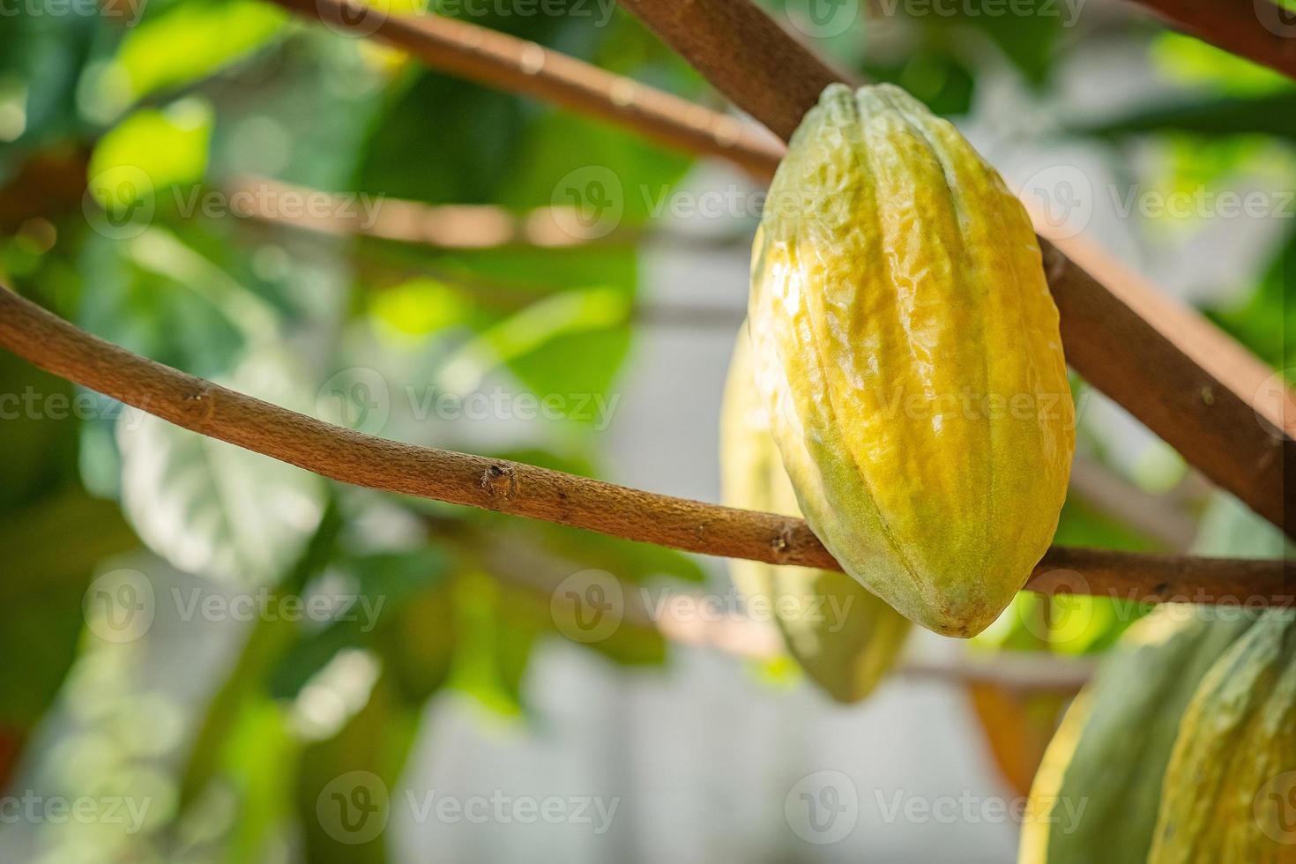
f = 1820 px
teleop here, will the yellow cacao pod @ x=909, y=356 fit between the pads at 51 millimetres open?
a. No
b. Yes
a
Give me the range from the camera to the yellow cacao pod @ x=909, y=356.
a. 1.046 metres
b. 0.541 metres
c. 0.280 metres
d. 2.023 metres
b
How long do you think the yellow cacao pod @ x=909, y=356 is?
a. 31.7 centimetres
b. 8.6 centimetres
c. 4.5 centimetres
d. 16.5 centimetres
d
